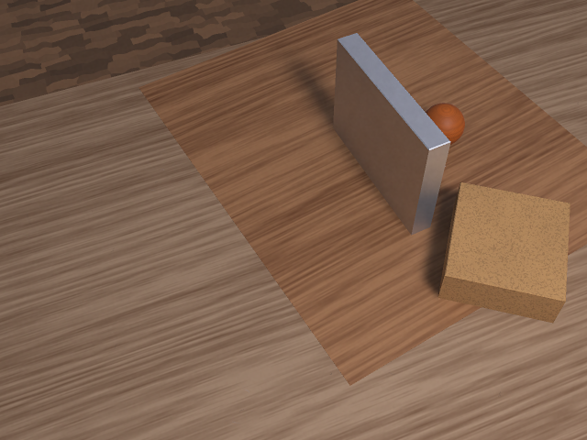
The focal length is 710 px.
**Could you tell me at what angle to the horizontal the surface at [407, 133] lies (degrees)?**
89

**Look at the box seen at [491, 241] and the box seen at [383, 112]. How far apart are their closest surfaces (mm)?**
18

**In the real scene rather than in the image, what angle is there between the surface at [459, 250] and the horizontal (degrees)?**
0

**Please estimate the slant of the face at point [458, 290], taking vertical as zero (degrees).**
0

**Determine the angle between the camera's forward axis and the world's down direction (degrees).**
37

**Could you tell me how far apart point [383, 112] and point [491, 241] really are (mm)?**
143

